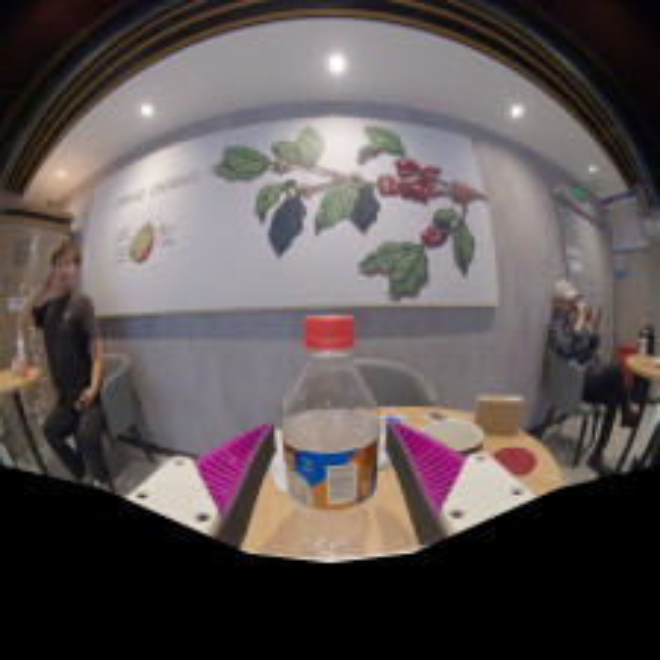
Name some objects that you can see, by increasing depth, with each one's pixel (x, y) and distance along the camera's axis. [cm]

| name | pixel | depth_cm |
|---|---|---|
| red round coaster | [520, 461] | 29.3 |
| white bowl | [458, 434] | 29.4 |
| gray chair | [390, 384] | 116.7 |
| coffee cherry wall poster | [293, 190] | 122.9 |

